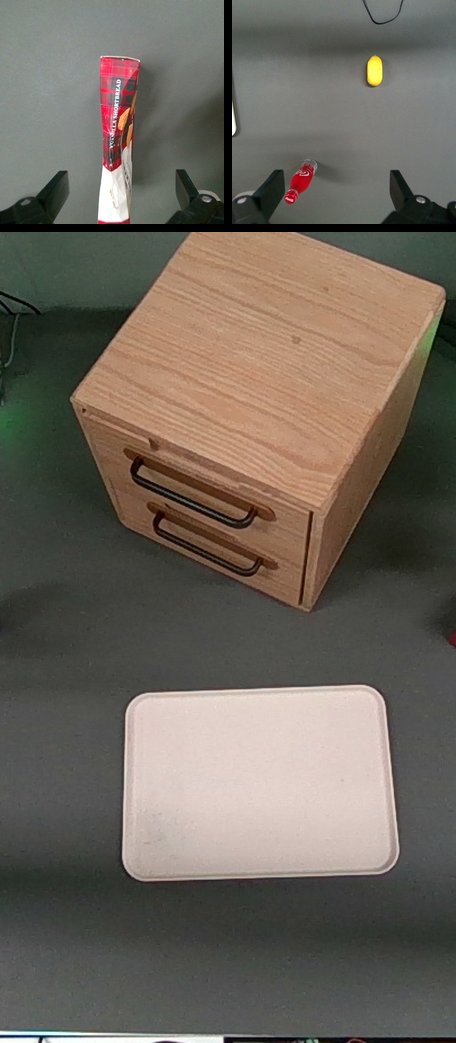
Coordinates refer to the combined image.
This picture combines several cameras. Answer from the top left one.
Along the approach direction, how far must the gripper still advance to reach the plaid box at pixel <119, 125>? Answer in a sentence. Ignoring sideways offset, the plaid box at pixel <119, 125> is ahead of the fingertips along the approach axis by 3.3 centimeters.
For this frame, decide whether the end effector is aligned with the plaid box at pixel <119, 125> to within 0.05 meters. Yes.
